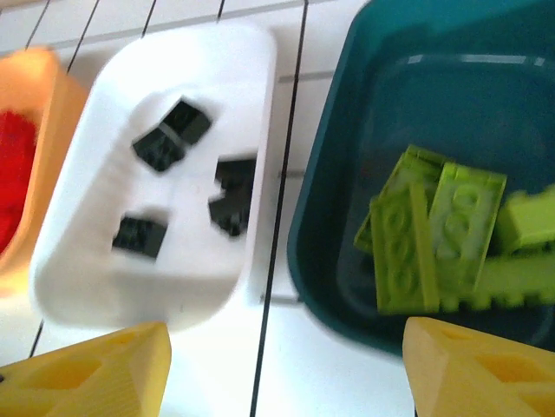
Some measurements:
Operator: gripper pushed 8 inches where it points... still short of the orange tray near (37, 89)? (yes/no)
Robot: Yes.
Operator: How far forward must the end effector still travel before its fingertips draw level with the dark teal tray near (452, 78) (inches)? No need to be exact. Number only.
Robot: 8
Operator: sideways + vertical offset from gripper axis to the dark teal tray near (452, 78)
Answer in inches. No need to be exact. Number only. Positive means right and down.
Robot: [5, -2]
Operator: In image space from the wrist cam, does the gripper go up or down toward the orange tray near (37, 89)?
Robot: up
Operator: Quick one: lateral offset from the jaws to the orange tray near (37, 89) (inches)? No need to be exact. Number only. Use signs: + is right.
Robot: -11
